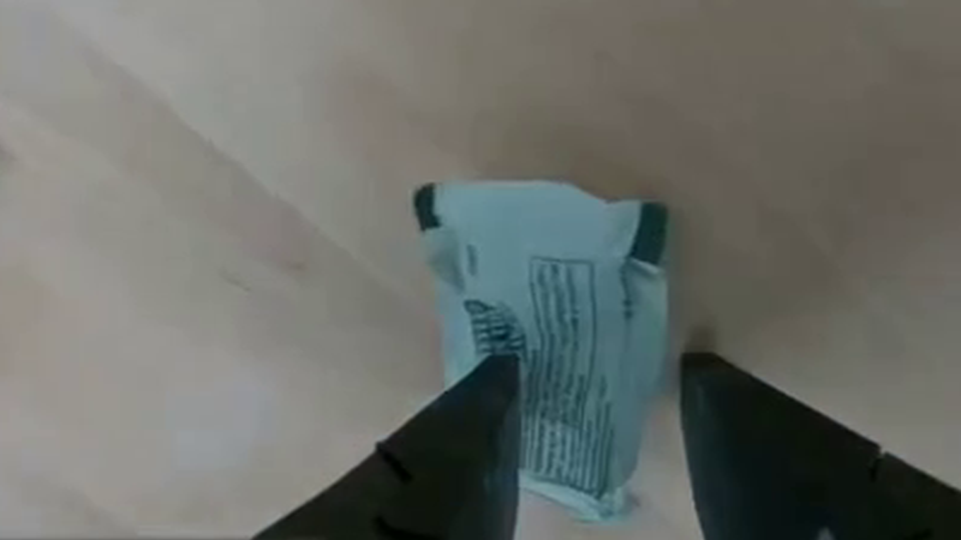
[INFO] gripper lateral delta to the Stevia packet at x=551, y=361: 0.007 metres left.
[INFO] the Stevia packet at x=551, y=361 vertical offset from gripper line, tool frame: 0.008 metres up.
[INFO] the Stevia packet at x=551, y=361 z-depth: 0.100 metres.
